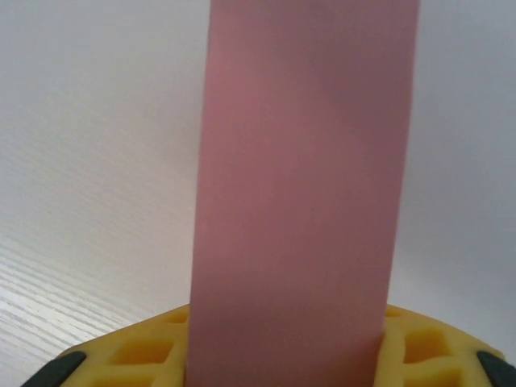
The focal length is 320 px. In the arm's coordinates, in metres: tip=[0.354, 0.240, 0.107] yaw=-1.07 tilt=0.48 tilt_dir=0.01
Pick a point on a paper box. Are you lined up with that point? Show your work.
Paper box: pixel (302, 202)
Going straight down, the gripper lands at: (262, 312)
Offset right in the picture: about 0.001 m
Offset up in the picture: about 0.035 m
Picture right, in the arm's axes = (cos(yaw), sin(yaw)) = (cos(-1.07), sin(-1.07)) = (0.480, -0.877)
Picture up, in the arm's axes = (-sin(yaw), cos(yaw)) = (0.877, 0.480)
Move = offset right * picture right + offset up * picture up = 0.001 * (0.480, -0.877) + 0.035 * (0.877, 0.480) = (0.031, 0.016) m
New position = tip + move = (0.354, 0.240) + (0.031, 0.016) = (0.385, 0.256) m
Length of the move = sqrt(0.031^2 + 0.016^2) = 0.035 m
Lined up (within 0.02 m)? 0.035 >= 0.02, so no
